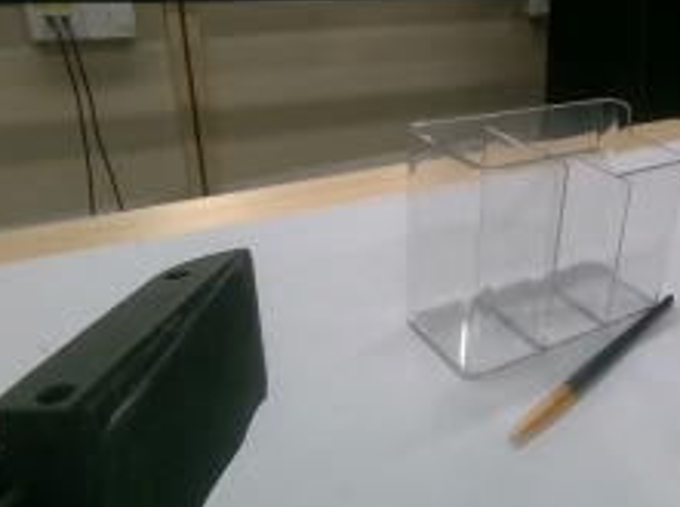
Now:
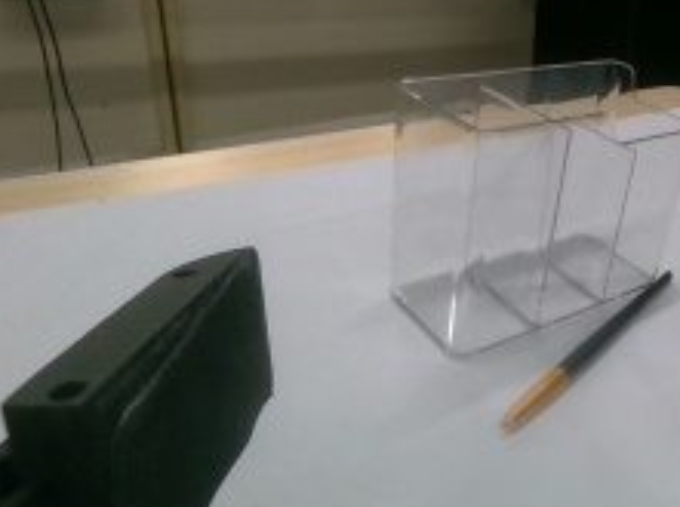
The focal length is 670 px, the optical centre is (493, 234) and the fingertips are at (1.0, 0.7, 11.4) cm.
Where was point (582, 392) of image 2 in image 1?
[587, 409]
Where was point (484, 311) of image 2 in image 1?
[494, 335]
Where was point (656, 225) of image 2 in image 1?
[655, 252]
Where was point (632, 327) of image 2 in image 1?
[635, 347]
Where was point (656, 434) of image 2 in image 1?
[657, 446]
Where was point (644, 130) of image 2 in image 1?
[640, 162]
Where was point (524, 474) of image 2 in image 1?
[531, 484]
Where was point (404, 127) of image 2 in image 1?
[416, 166]
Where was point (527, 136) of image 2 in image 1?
[528, 172]
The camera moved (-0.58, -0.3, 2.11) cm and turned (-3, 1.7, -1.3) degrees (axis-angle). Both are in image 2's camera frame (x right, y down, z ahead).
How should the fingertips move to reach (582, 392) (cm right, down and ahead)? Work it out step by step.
Same point in image 1: (587, 409)
Lens distortion: small
Corrected for the turn = (587, 409) rotated by (3, -1.7, 1.3) degrees = (562, 373)
Shift in x = 562 - 582 = -20 px
Pixels from centre = 562 - 493 = 69 px
Depth = (focal length * move right - pixels from centre * move ahead) / shift = (670 * (-0.58) - 69 * 2.11) / (-20) = (-388.6 - 145.59) / (-20) = -534.19 / (-20) = 26.7 cm
Right of the camera = (x - centre x) * depth / focal length = (582 - 493) * 26.7 / 670 = 3.5 cm
Down from the camera = (y - centre y) * depth / focal length = (392 - 234) * 26.7 / 670 = 6.3 cm
From the fingertips = (right, down, depth) - fingertips = (3.5, 6.3, 26.7) - (1.0, 0.7, 11.4) = (2.5, 5.6, 15.3) cm
Between the fingers? no
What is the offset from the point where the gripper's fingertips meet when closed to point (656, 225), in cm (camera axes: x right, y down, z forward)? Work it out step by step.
Same point in image 1: (655, 252)
Lens distortion: small
Corrected for the turn = (655, 252) rotated by (3, -1.7, 1.3) degrees = (634, 220)
Shift in x = 634 - 656 = -22 px
Pixels from centre = 634 - 493 = 141 px
Depth = (focal length * move right - pixels from centre * move ahead) / shift = (670 * (-0.58) - 141 * 2.11) / (-22) = (-388.6 - 297.51) / (-22) = -686.11 / (-22) = 31.2 cm
Right of the camera = (x - centre x) * depth / focal length = (656 - 493) * 31.2 / 670 = 7.6 cm
Down from the camera = (y - centre y) * depth / focal length = (225 - 234) * 31.2 / 670 = -0.4 cm
From the fingertips = (right, down, depth) - fingertips = (7.6, -0.4, 31.2) - (1.0, 0.7, 11.4) = (6.6, -1.1, 19.8) cm
Between the fingers? no
